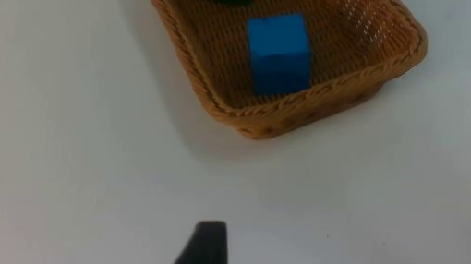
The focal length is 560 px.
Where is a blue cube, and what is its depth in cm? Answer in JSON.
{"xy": [278, 38], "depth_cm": 48.4}
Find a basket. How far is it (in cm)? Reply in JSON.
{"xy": [368, 40], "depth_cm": 52.8}
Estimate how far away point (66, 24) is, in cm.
61.2
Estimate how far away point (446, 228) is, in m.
0.43
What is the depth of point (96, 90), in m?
0.55
